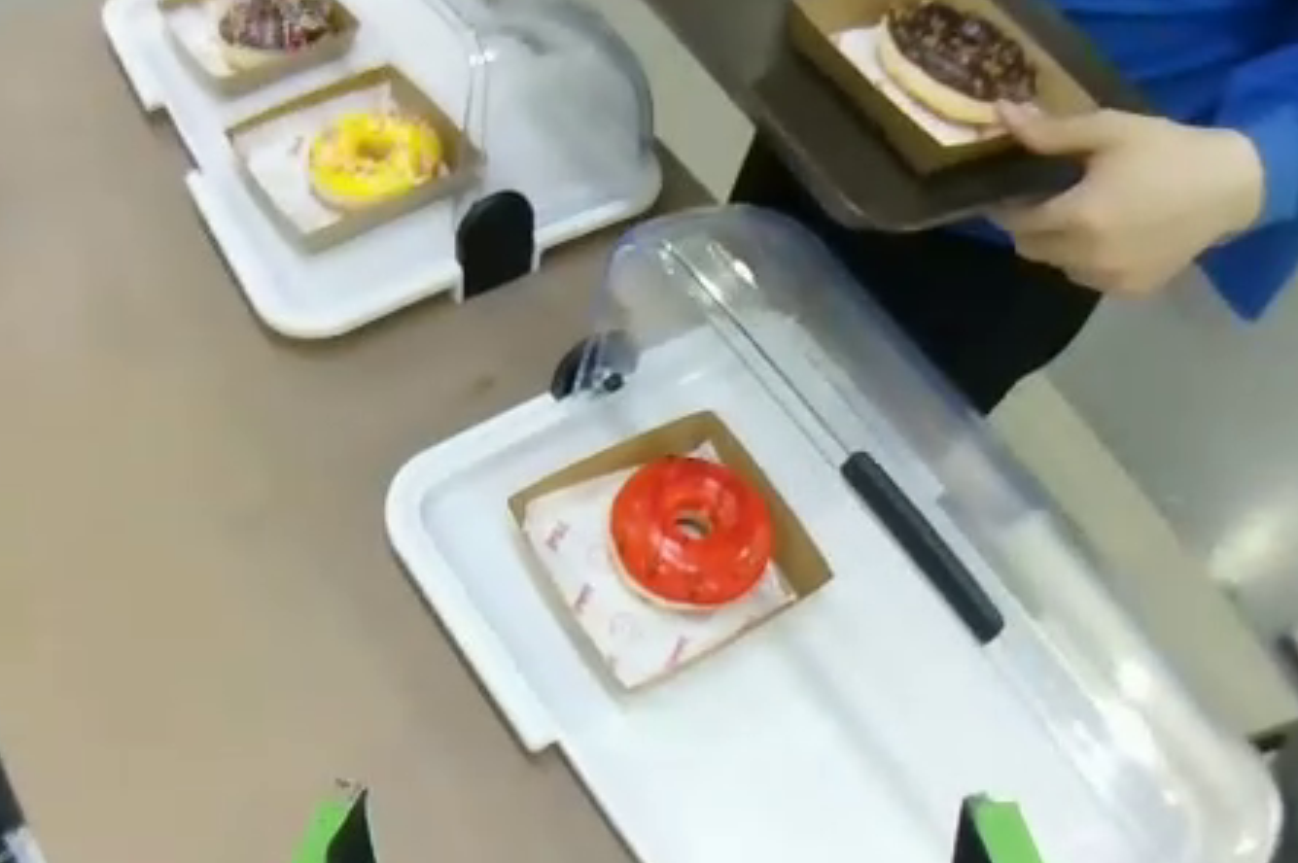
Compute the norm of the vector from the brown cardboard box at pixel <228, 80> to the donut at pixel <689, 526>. 497 mm
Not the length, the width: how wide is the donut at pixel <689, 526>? 90 mm
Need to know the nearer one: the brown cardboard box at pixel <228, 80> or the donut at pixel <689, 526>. the donut
